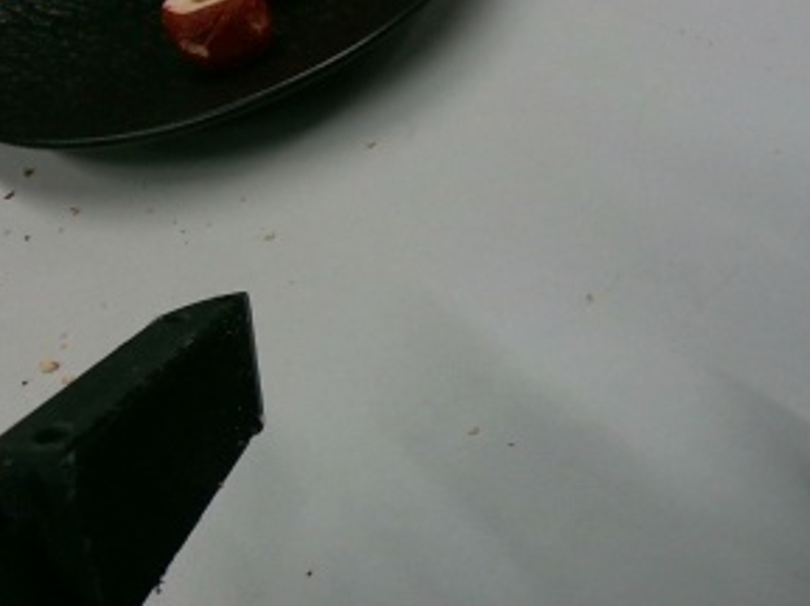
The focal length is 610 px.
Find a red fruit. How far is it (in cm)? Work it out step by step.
Position in the image: (217, 23)
Endpoints: (175, 44), (263, 0)
Span in pixels = √((263 - 175)² + (44 - 0)²) = 98 px
Real span ≈ 2.9 cm
Depth = focal length · real span / span in pixels = 610 · 2.9 / 98 = 18.1 cm
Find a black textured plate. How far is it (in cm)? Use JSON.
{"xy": [57, 68], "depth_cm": 20.7}
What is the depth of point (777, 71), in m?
0.17
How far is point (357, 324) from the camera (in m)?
0.14
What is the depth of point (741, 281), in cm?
13.2
